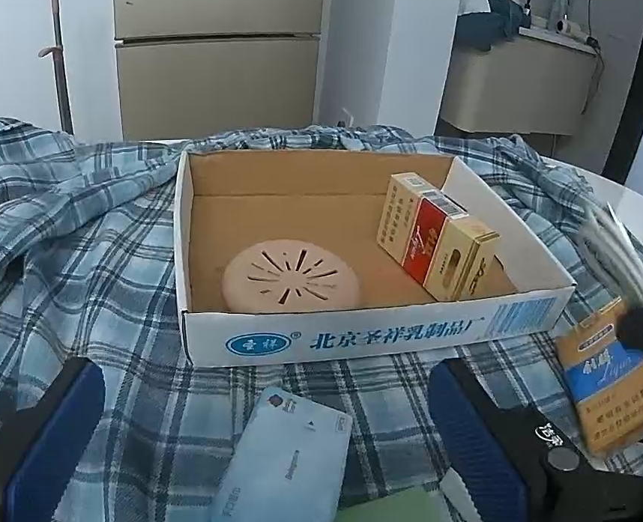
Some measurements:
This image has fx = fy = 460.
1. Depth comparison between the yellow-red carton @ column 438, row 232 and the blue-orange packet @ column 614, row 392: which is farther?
The yellow-red carton, by depth.
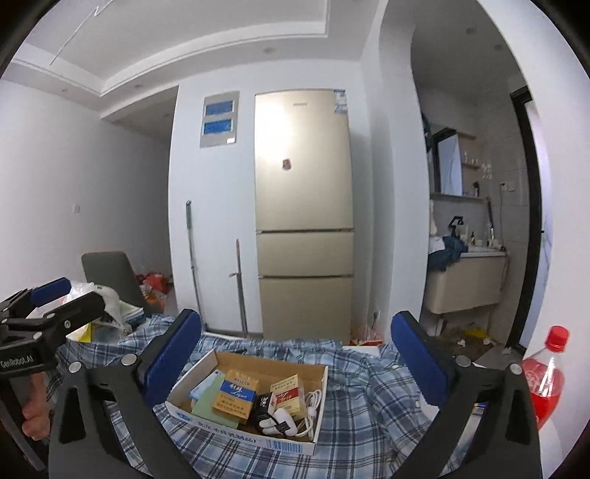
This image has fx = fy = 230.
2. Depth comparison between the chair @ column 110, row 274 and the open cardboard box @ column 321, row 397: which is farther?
The chair, by depth.
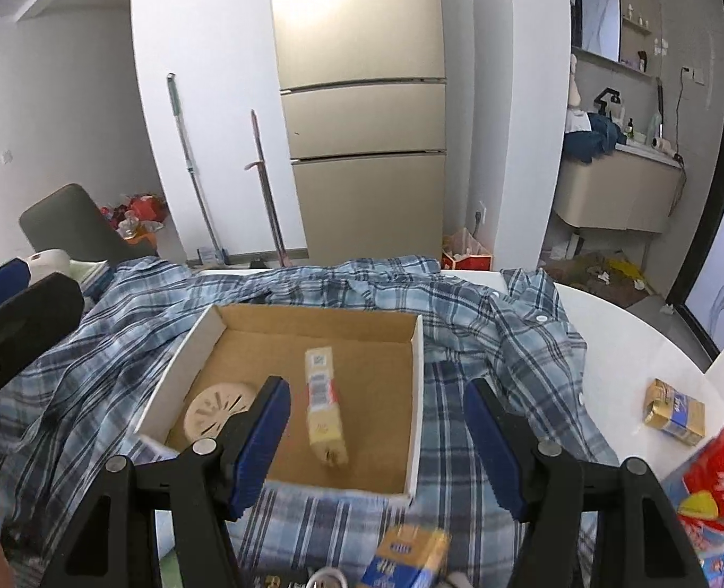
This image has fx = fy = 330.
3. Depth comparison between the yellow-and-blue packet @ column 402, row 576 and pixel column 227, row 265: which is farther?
Pixel column 227, row 265, by depth.
